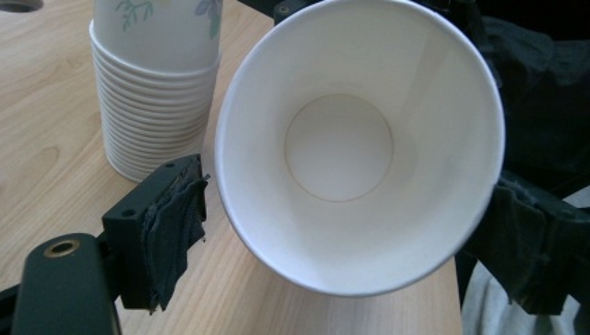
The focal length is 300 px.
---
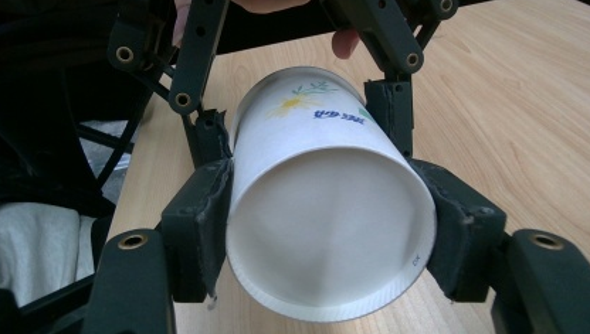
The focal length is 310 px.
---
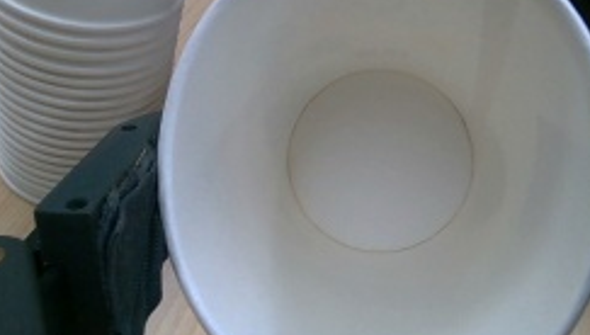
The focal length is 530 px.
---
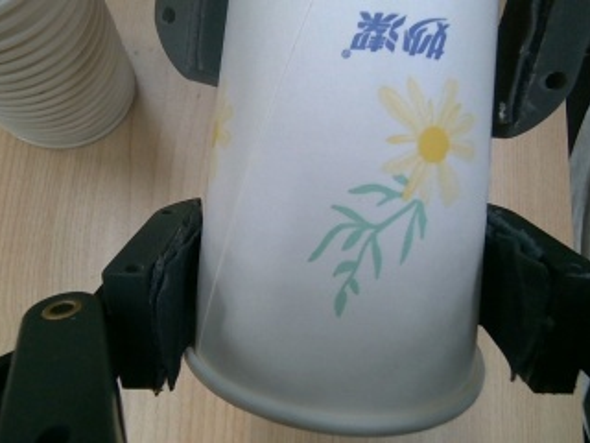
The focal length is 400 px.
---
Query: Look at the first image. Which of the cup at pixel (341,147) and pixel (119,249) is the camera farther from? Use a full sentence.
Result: As for the cup at pixel (341,147) and pixel (119,249), the farther away is the cup at pixel (341,147).
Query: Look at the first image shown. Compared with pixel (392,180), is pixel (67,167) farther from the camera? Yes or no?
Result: Yes
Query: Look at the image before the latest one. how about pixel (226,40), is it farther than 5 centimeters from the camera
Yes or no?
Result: Yes
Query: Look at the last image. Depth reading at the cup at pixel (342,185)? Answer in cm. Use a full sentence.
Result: Along the camera's viewing axis, the cup at pixel (342,185) is 6.9 centimeters out.
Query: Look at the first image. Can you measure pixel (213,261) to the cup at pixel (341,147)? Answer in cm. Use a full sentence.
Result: The cup at pixel (341,147) lies at a distance from pixel (213,261) of about 13.1 centimeters.
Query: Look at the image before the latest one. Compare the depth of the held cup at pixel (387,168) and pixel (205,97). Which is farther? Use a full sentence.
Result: Comparing the held cup at pixel (387,168) with pixel (205,97), the object at greater depth is the held cup at pixel (387,168).
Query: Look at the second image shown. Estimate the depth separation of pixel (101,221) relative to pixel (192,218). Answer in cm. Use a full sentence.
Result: Depth-wise, pixel (101,221) exceeds pixel (192,218) by 25.2 centimeters.
